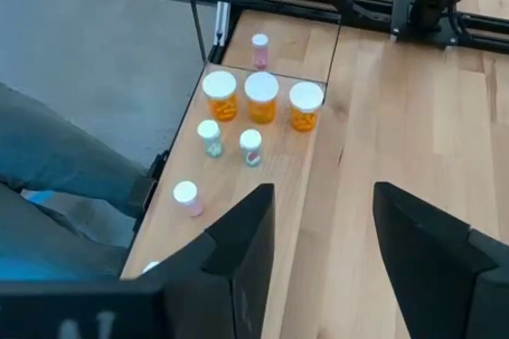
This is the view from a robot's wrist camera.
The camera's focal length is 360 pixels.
The correct sideways move for the gripper to avoid the small bottle @ column 250, row 142 is to the right.
Horizontally, the gripper falls on this side of the white cap @ column 219, row 82 in the photo: right
The white cap @ column 219, row 82 is the target; the vertical direction the small bottle @ column 250, row 142 needs to travel in the image is up.
